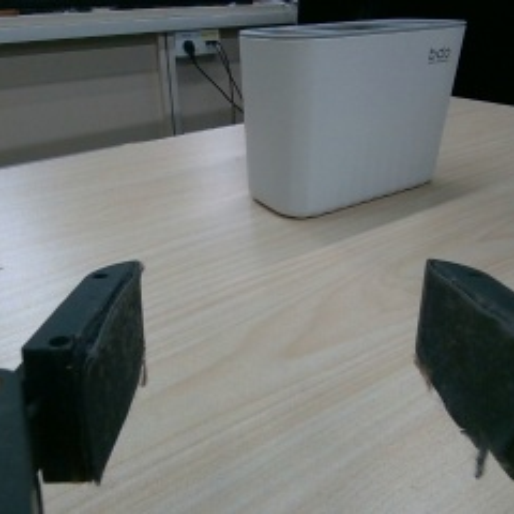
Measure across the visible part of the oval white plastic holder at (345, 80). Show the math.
Physical size ≈ 14.0 cm
Opposite edges: (244, 123), (443, 112)
Size in the image = sqrt((443 - 244)^2 + (123 - 112)^2) = 199 px
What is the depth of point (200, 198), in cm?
34.8
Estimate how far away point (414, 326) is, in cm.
20.8
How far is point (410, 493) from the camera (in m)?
0.139
